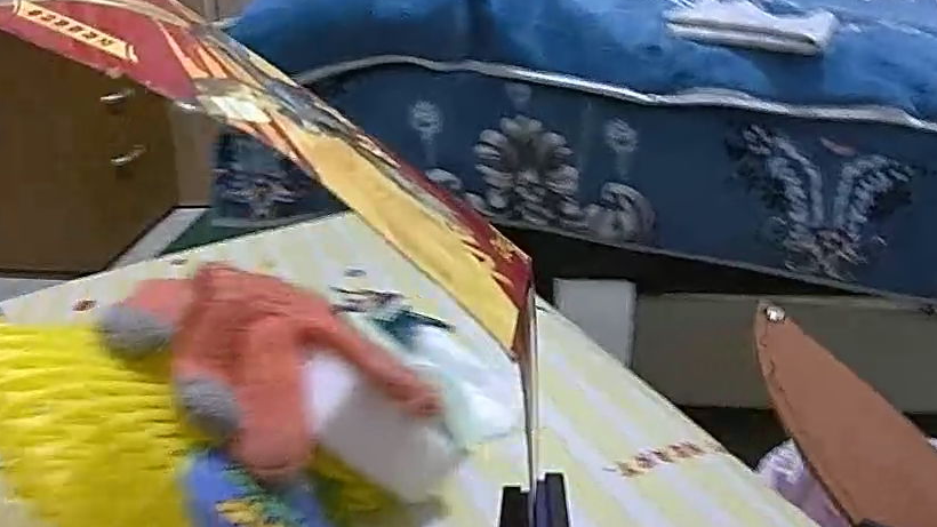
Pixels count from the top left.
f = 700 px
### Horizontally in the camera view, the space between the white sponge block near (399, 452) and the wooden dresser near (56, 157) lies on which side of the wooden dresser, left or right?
right

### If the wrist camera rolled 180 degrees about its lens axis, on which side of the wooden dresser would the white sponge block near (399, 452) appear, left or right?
left

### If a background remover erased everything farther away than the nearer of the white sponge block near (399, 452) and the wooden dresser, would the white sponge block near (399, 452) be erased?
no

